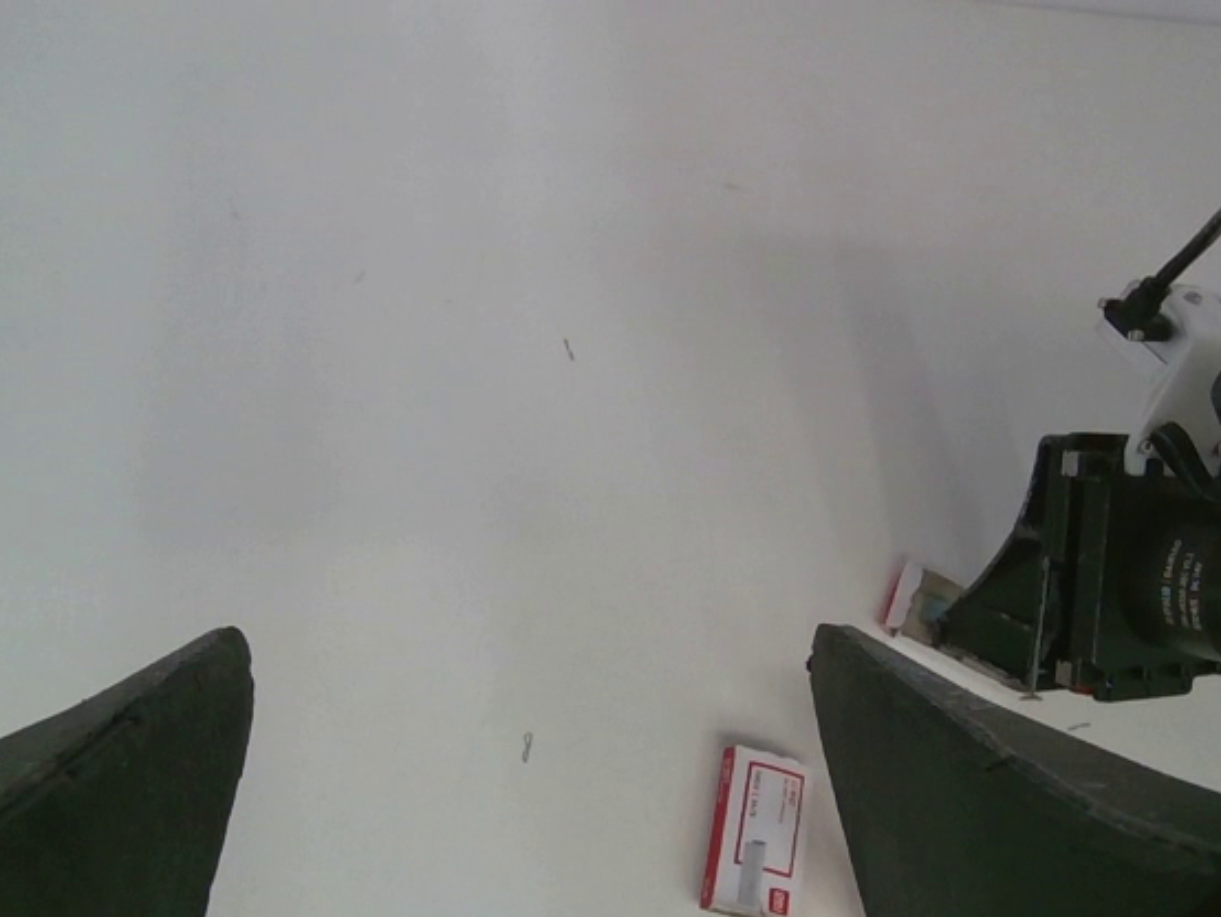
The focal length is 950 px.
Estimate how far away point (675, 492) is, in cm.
46.3
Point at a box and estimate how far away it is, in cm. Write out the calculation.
Position in the image: (754, 854)
Edges: (746, 914), (770, 755)
Apparent span = √((770 - 746)² + (914 - 755)²) = 161 px
Physical span ≈ 6.5 cm
Depth = focal length × physical span / apparent span = 950 × 6.5 / 161 = 38.4 cm
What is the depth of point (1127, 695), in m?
0.36
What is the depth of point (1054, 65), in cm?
62.4
